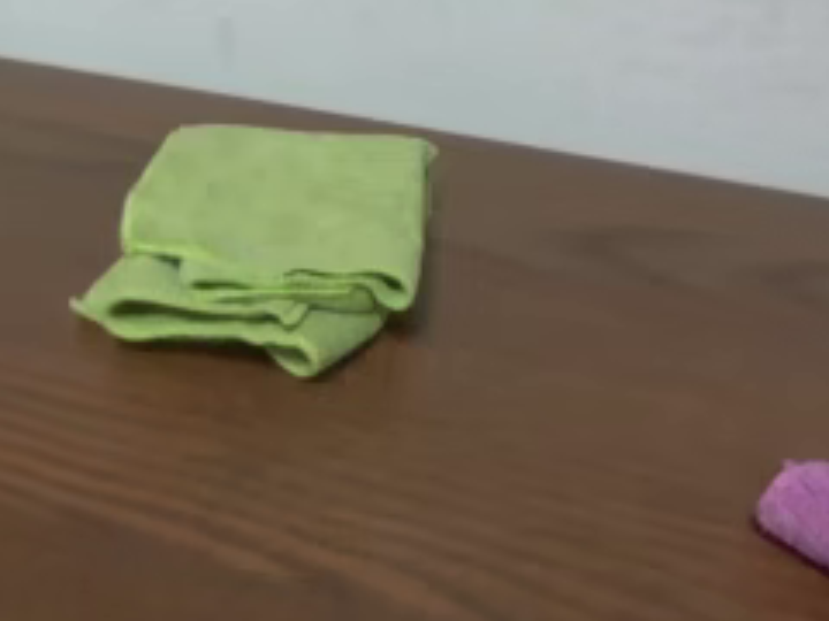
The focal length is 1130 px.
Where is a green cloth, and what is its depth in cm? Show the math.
Location: (274, 215)
Edges: (124, 223), (418, 265)
Apparent span = √((418 − 124)² + (265 − 223)²) = 297 px
Actual span ≈ 11.6 cm
Depth = focal length × actual span / apparent span = 1130 × 11.6 / 297 = 44.1 cm
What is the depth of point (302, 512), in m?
0.363
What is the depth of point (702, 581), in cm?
34.6
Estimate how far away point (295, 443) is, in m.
0.391
